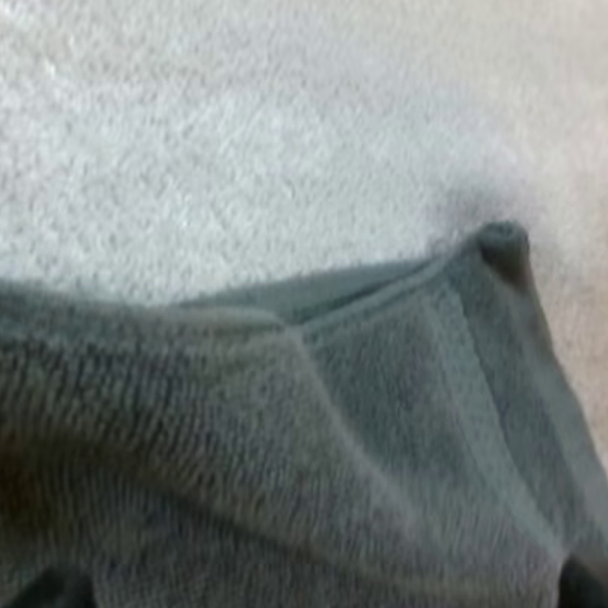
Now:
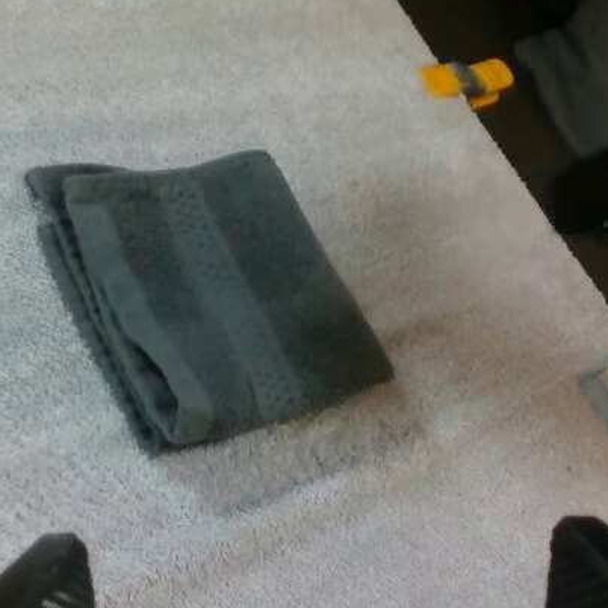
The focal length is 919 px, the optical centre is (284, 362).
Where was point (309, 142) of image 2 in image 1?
[599, 259]
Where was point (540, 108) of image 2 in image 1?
out of view
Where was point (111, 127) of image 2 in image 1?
[419, 190]
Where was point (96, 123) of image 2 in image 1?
[405, 178]
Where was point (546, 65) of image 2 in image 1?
out of view
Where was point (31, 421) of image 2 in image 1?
out of view
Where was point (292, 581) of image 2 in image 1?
out of view
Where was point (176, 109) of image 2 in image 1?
[488, 174]
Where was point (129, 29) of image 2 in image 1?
[460, 17]
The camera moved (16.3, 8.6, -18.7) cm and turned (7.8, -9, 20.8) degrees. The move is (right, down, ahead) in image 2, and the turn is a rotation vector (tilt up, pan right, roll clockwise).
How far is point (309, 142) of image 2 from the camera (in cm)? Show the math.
Match in image 1: (599, 259)
Lens distortion: small
Corrected for the turn = (599, 259) rotated by (-7.8, 9, -20.8) degrees = (723, 242)
Shift in x = 723 - 309 = 414 px
Pixels from centre = 723 - 284 = 439 px
Depth = (focal length · move right - pixels from centre · move ahead) / shift = (919 · 16.3 - 439 · (-18.7)) / 414 = (14979.7 - (-8209.3)) / 414 = 23189 / 414 = 56.0 cm
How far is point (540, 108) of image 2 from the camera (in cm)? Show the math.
Match in image 1: out of view, so can't triangulate
Depth by eye ≈ 120.0 cm
